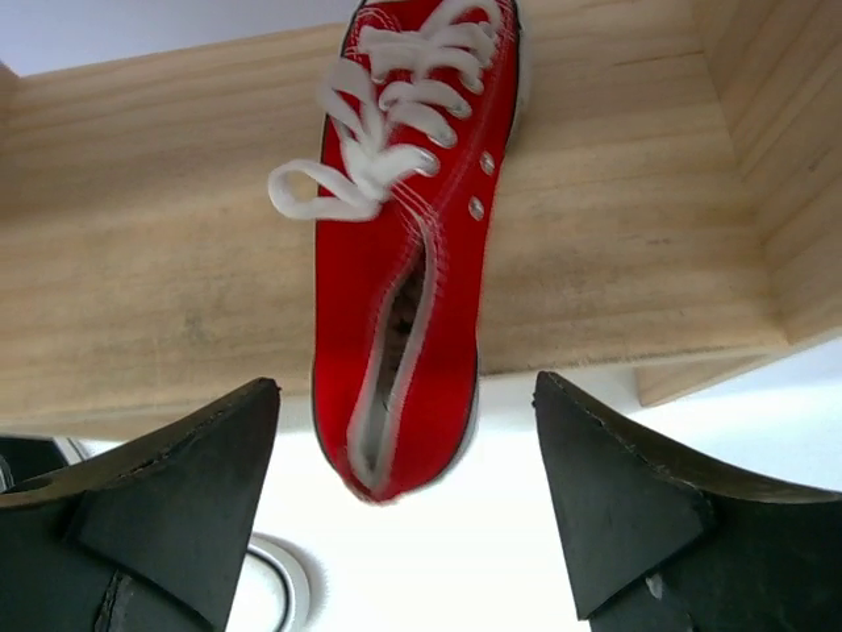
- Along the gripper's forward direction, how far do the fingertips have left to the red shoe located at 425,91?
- About 0.097 meters along the axis.
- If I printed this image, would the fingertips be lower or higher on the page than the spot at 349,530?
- The fingertips are higher in the image.
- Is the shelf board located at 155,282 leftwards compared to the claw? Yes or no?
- yes
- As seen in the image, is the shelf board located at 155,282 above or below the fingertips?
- The shelf board located at 155,282 appears above the fingertips in the image.
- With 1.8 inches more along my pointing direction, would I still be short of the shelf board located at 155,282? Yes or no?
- yes
